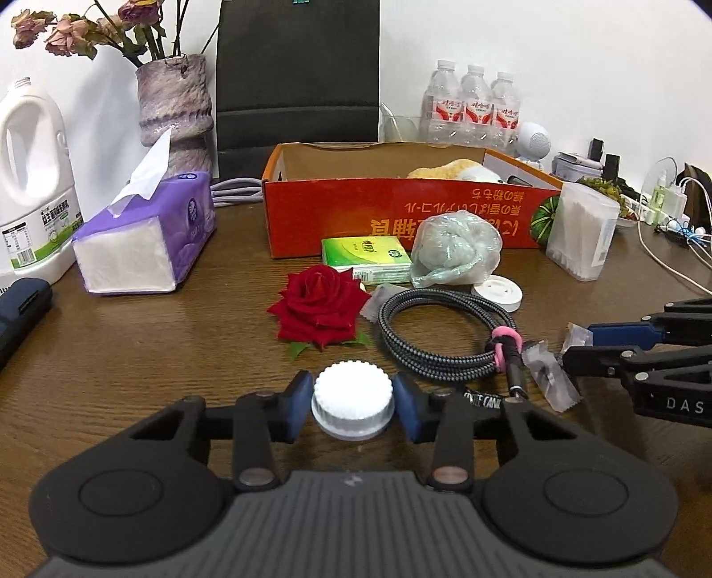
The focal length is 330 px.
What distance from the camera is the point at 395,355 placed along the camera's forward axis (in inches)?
7.27

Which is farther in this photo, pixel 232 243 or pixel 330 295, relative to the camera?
pixel 232 243

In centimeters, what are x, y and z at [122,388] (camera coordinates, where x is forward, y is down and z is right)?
(16.3, 5.5, -14.3)

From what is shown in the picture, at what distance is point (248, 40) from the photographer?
1.220ft

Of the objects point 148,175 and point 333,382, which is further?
point 148,175

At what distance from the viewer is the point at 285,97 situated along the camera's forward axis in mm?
433

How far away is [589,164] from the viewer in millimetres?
568

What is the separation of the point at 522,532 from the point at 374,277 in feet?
0.72

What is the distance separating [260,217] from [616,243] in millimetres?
490

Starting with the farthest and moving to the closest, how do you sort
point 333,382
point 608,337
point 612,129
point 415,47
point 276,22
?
point 612,129, point 415,47, point 276,22, point 608,337, point 333,382

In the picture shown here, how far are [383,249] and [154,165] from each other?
218mm

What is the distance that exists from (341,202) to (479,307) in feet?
0.45

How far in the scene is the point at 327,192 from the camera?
0.26 m

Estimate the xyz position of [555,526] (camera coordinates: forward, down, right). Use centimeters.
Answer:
(3.9, 3.9, 3.4)

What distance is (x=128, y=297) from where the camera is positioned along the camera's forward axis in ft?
0.79

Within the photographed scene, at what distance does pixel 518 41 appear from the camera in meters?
0.47

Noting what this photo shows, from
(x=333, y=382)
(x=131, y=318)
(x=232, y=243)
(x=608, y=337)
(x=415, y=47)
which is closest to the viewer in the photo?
(x=333, y=382)

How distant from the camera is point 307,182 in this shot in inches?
9.88

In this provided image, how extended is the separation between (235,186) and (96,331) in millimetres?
330

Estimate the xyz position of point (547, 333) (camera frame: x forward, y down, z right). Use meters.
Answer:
(0.213, 0.025, 0.140)

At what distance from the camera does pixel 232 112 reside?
16.82 inches

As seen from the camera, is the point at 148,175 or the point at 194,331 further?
the point at 148,175

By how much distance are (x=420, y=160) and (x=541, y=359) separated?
0.39 metres
